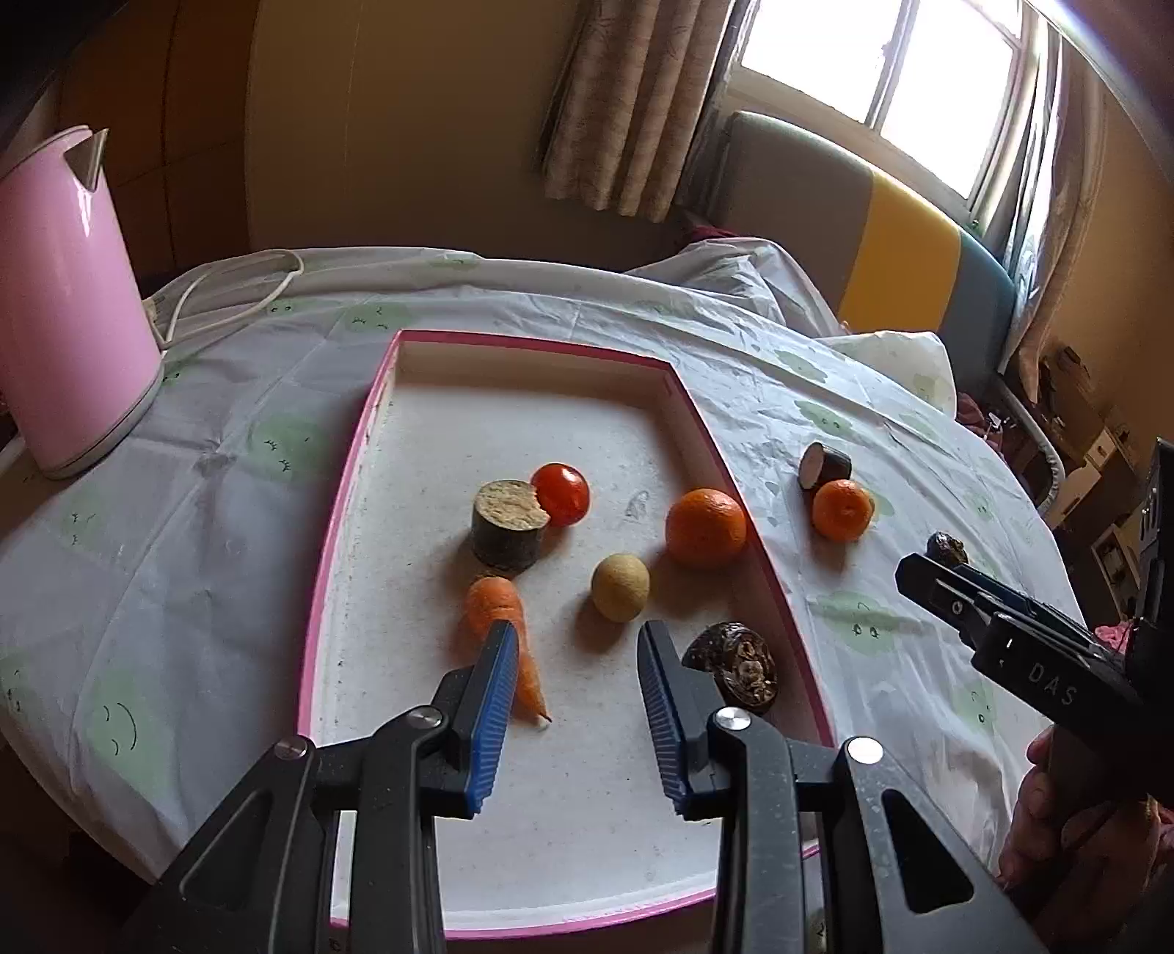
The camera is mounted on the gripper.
### When the cherry tomato near column 564, row 494 is moved over to the pink-rimmed tray near column 577, row 842, does it end up farther from the camera or closer to it?
closer

### Is the gripper opening of 5 centimeters wide enough to fit around the small tan fruit near column 621, row 584?
yep

### From the small tan fruit near column 621, row 584 to the pink-rimmed tray near column 577, row 842: what is the 3D move in camera-relative left/right, up/down and forward/back? Use cm. Positive means left and up and forward.
+1.8, -8.7, -5.2

